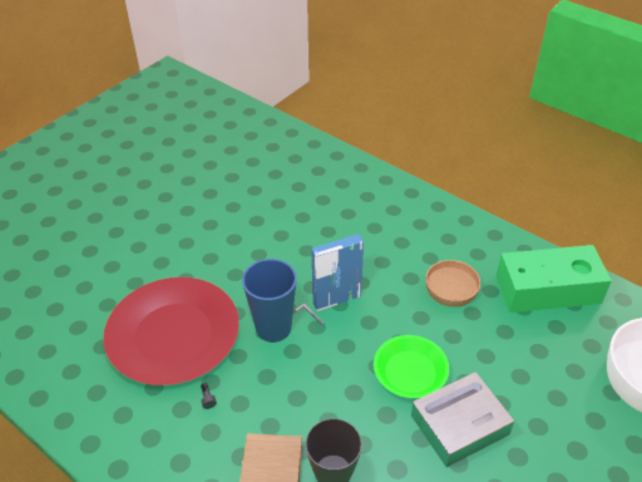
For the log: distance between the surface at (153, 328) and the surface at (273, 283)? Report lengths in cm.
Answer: 18.8
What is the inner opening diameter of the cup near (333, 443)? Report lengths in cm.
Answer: 6.3
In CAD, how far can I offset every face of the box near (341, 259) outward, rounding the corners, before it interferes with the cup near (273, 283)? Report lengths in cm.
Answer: 3.3
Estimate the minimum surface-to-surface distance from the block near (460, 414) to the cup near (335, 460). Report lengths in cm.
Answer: 9.9
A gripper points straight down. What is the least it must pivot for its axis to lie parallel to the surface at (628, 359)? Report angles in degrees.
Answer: 90
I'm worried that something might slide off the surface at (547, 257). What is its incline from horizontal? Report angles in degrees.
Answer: 0
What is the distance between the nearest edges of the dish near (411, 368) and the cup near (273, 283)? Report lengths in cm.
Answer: 12.7
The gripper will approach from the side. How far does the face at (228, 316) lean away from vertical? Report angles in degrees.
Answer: 73
